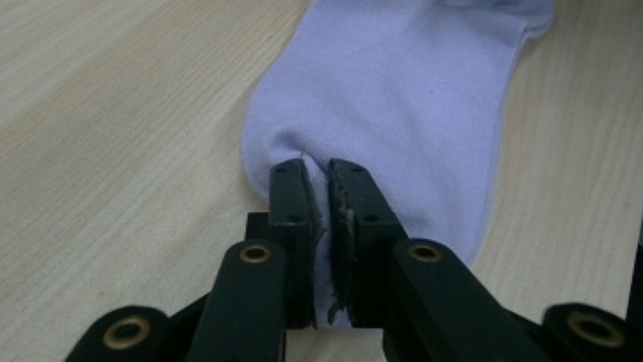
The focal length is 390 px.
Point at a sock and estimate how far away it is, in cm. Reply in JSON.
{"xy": [380, 91], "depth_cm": 13.0}
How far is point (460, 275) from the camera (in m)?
0.063
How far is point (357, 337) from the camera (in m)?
0.088
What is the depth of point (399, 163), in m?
0.104
